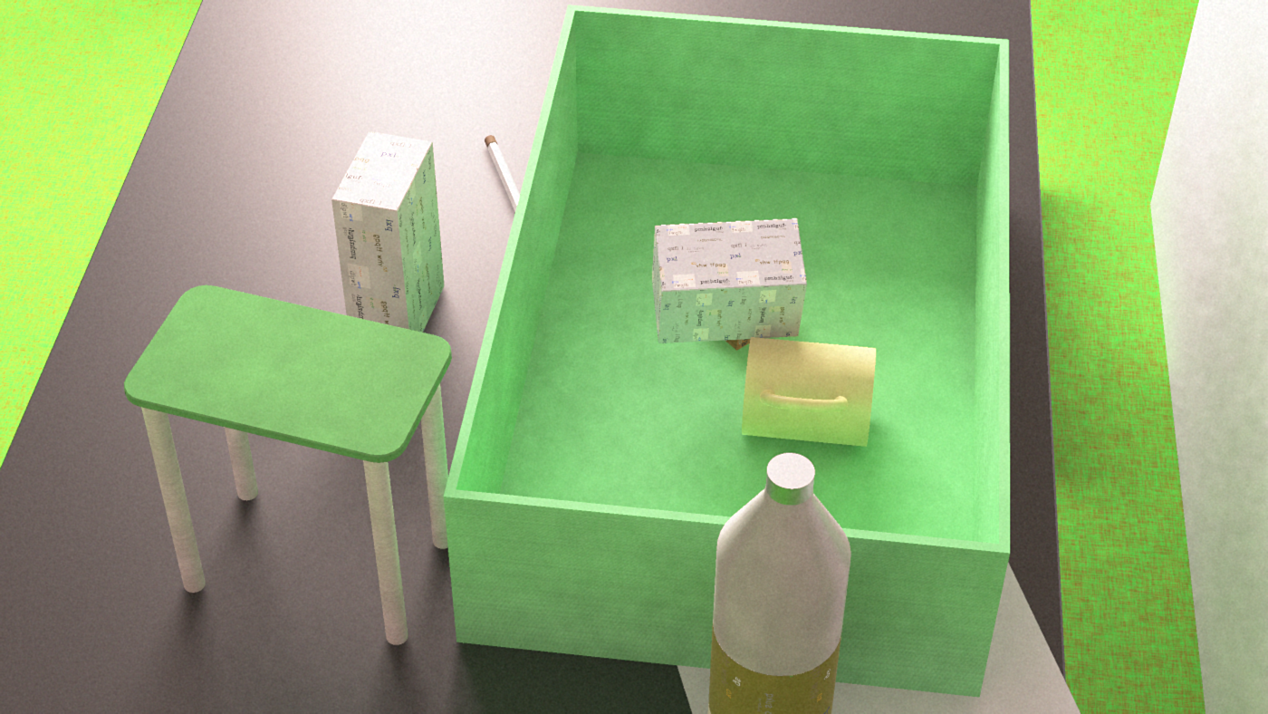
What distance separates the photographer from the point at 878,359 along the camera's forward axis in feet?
5.923

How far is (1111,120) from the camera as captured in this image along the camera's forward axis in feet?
11.574

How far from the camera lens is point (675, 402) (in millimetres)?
1767

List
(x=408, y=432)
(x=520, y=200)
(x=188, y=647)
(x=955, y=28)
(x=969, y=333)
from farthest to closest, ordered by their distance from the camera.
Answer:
(x=955, y=28) → (x=969, y=333) → (x=520, y=200) → (x=188, y=647) → (x=408, y=432)

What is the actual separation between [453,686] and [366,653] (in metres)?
0.075

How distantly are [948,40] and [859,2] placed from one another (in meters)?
0.345

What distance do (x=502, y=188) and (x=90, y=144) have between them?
1702mm

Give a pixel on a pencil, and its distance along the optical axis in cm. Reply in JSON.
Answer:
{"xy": [503, 169], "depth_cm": 197.3}

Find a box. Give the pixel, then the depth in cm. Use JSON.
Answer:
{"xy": [728, 280], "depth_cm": 166.8}

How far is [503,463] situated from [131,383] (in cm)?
34.2

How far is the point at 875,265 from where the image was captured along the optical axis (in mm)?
1891

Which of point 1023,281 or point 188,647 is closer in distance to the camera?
point 188,647

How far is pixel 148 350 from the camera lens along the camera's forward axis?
150.0cm

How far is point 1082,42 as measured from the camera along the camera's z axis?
3.684m

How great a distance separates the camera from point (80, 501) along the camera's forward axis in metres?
1.689

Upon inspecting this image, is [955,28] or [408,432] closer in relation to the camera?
[408,432]

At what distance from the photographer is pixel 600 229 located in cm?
192.3

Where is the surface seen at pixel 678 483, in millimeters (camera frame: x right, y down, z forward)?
(37, 104, 1702)

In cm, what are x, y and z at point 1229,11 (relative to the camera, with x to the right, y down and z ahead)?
(82.5, -47.9, 286.3)
